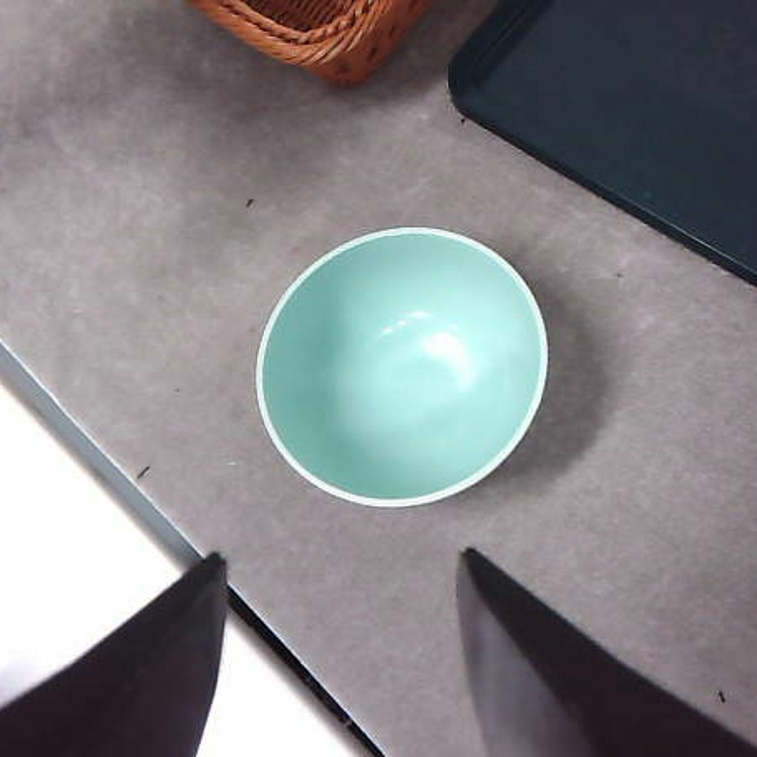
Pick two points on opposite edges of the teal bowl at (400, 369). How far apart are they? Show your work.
Real size ≈ 11.7 cm
Opposite edges: (258, 366), (545, 366)
Apparent size = 545 - 258 = 287 px
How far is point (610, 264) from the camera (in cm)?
34.9
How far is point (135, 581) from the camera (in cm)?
36.6
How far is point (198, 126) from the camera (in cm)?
44.4
